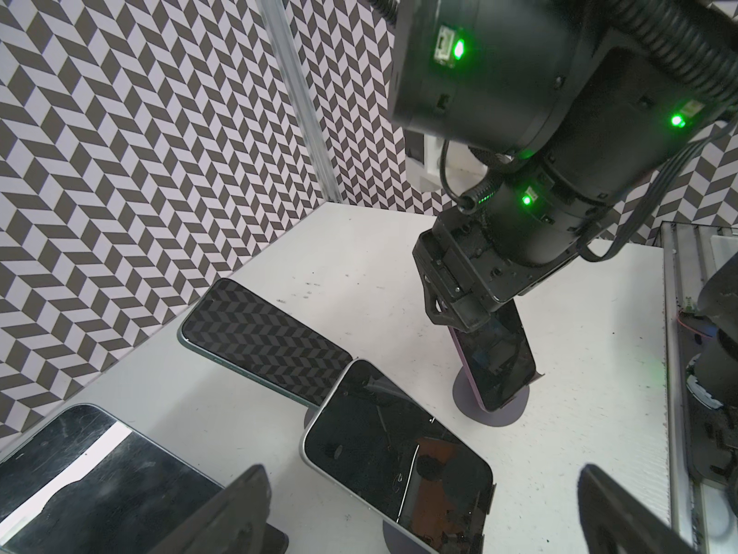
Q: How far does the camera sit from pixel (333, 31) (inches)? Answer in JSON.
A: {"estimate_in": 24.7}
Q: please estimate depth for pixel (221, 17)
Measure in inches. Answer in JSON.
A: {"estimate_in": 23.8}
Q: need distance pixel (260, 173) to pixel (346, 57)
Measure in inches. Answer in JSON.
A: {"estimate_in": 10.8}
